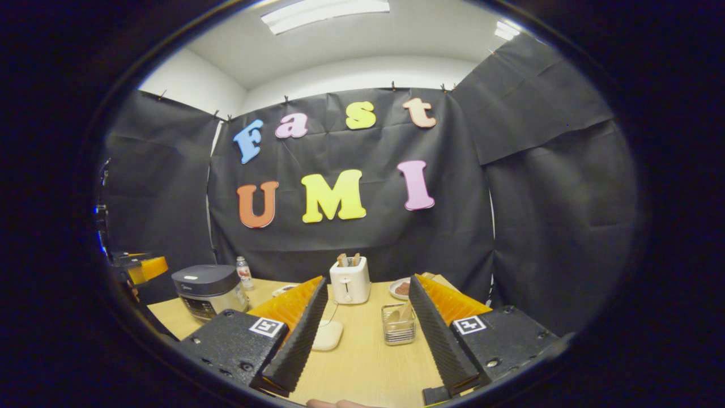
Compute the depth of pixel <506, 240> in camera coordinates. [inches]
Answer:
31.0 in
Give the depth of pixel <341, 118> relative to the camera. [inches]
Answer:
41.7 in
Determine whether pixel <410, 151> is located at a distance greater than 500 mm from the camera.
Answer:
yes
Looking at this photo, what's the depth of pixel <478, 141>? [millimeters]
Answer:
941 mm
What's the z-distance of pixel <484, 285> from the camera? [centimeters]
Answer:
88.1 cm
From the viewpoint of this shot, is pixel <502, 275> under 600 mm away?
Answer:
no
